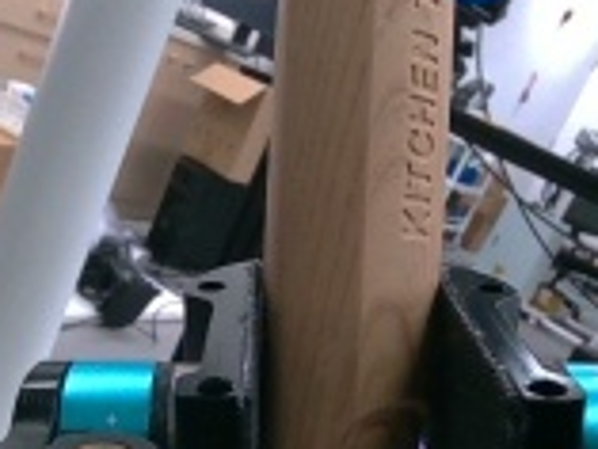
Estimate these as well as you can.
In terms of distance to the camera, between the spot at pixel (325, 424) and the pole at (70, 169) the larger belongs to the pole at (70, 169).
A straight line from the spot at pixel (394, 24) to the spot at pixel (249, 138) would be 3037mm long.
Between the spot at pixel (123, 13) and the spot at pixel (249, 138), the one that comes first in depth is the spot at pixel (123, 13).
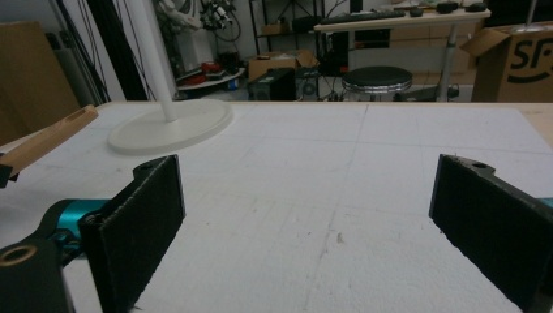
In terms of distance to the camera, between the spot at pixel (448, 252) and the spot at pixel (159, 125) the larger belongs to the spot at pixel (159, 125).
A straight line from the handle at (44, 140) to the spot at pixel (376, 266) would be 330mm long.
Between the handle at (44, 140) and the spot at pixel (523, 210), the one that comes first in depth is the spot at pixel (523, 210).
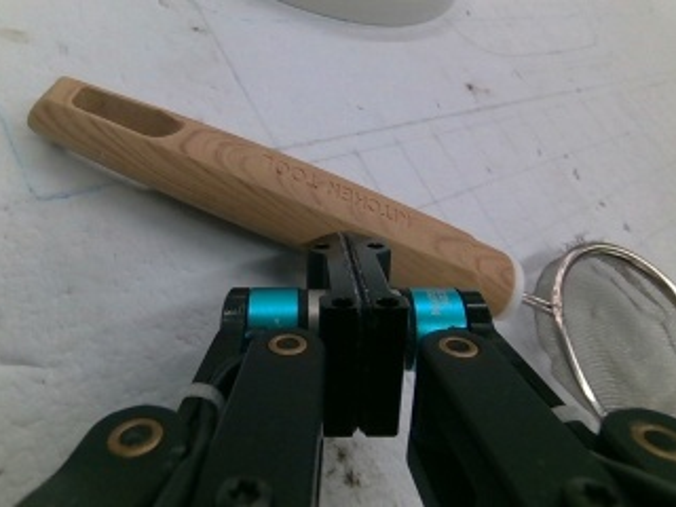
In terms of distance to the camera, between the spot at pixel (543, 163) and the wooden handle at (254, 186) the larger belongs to the spot at pixel (543, 163).
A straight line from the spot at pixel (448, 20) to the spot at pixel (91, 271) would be 197mm long.
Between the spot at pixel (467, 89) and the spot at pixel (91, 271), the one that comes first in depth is the spot at pixel (91, 271).
